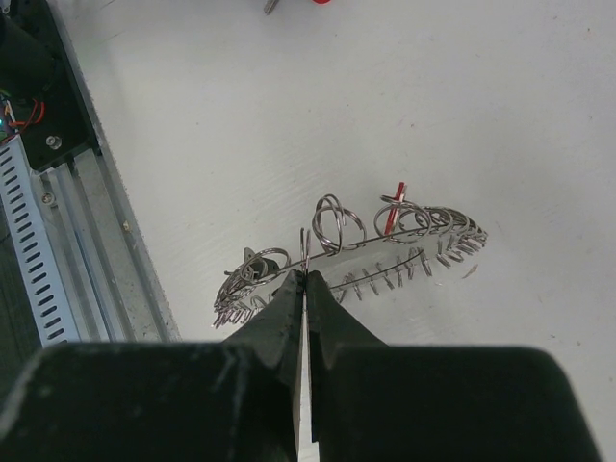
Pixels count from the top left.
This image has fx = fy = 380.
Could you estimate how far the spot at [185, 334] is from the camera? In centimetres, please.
31.2 cm
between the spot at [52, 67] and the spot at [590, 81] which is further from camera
The spot at [52, 67]
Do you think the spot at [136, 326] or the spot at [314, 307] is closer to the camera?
The spot at [314, 307]
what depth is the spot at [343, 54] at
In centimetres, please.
33.1 cm
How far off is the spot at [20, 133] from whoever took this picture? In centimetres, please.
37.2 cm
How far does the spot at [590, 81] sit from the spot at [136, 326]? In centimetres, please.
42.2 cm
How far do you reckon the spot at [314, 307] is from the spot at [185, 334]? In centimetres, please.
24.3 cm
